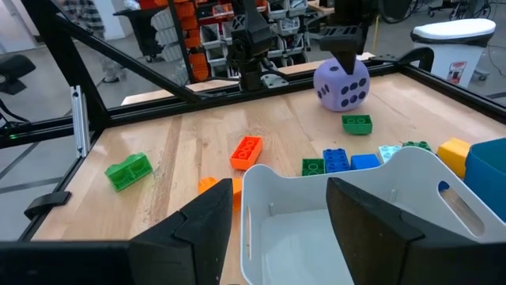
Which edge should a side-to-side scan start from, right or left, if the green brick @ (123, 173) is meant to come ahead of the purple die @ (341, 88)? Left
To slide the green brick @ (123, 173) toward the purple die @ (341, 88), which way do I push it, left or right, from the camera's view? Right
